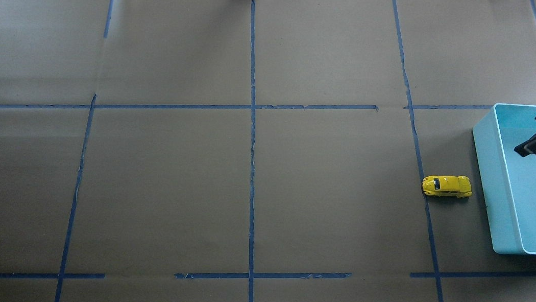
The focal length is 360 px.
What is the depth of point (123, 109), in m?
0.89
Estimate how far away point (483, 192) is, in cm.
81.7
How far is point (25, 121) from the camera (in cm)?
88.0
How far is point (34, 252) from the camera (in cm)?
76.8
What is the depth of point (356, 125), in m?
0.89
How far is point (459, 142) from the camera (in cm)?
86.6
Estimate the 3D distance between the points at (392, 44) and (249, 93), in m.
0.42
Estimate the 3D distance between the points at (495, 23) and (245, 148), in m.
0.78
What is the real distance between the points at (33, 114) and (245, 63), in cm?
54.6
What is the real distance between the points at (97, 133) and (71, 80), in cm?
17.7
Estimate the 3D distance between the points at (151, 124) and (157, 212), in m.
0.22
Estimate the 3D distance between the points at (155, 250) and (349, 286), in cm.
42.0
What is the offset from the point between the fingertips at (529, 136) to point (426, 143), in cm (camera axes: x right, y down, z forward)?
-8.9, 0.9, 21.2
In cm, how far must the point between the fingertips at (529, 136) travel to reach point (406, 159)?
25.2
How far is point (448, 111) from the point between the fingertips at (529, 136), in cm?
25.6
